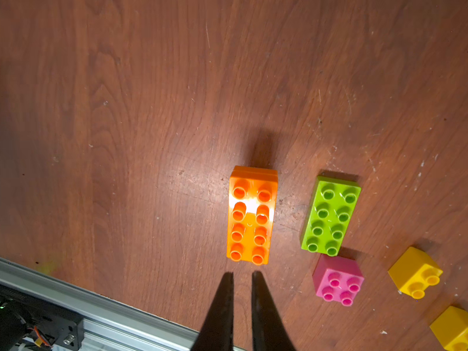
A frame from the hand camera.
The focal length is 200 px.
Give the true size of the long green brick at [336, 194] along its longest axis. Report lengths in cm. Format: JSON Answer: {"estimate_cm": 6.4}
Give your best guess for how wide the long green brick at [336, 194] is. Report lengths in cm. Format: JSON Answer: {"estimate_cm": 3.0}
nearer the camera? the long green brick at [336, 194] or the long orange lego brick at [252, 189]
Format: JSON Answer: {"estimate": "long orange lego brick"}
